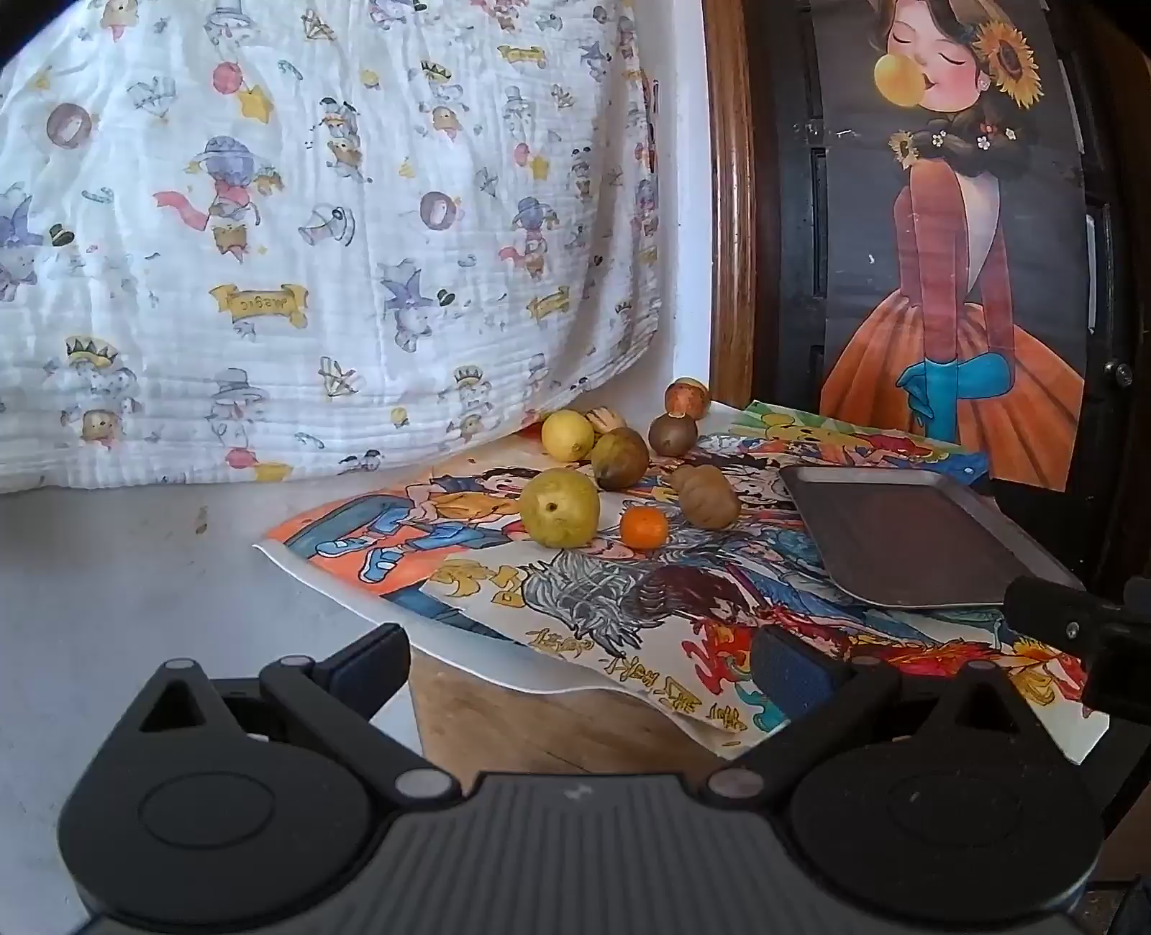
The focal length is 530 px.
### Suppose the yellow-green pear doesn't move. Would the lemon have to travel farther from the camera or closer to the camera to reach it?
Closer.

### What is the depth of the yellow-green pear relative to the girl, as seen from the camera: closer or farther?
Closer.

### Is it left or right that the empty grey metal tray at x=906, y=540 needs to move in order to be horizontally centred in the image?
Left.

